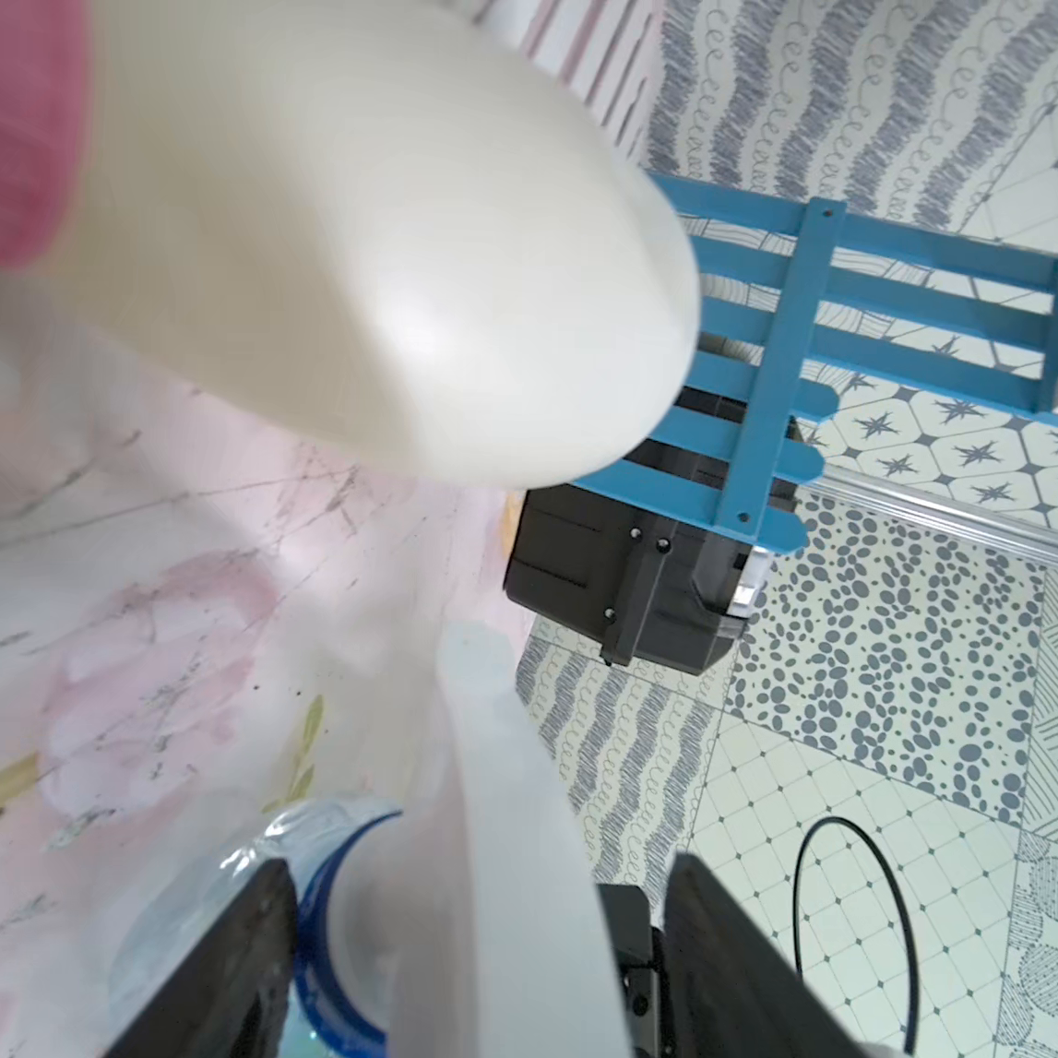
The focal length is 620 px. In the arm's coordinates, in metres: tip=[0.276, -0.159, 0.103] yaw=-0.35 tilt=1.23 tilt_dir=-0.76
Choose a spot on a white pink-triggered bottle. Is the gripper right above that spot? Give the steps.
White pink-triggered bottle: pixel (304, 190)
Where the gripper would land: (43, 695)
Offset right in the picture ≈ 0.039 m
Offset up in the picture ≈ 0.076 m
Picture right, in the arm's axes = (cos(yaw), sin(yaw)) = (cos(-0.35), sin(-0.35)) = (0.939, -0.343)
Picture up, in the arm's axes = (-sin(yaw), cos(yaw)) = (0.343, 0.939)
Move = offset right × picture right + offset up × picture up = 0.039 × (0.939, -0.343) + 0.076 × (0.343, 0.939) = (0.063, 0.058) m
Target = tip + move = (0.276, -0.159) + (0.063, 0.058) = (0.339, -0.101) m
Length of the move = √(0.063² + 0.058²) = 0.086 m
Lined up (within 0.02 m)? 0.086 ≥ 0.02, so no
